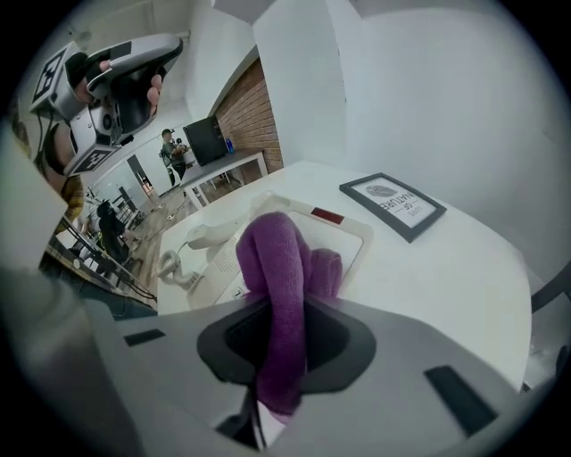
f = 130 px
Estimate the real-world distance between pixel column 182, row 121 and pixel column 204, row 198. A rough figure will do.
383 centimeters.

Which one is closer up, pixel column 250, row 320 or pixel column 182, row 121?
Pixel column 250, row 320.

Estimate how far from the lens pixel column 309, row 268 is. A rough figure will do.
11 centimeters.

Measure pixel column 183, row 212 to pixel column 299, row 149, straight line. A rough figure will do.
298 centimeters.

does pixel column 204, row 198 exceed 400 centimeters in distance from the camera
No.

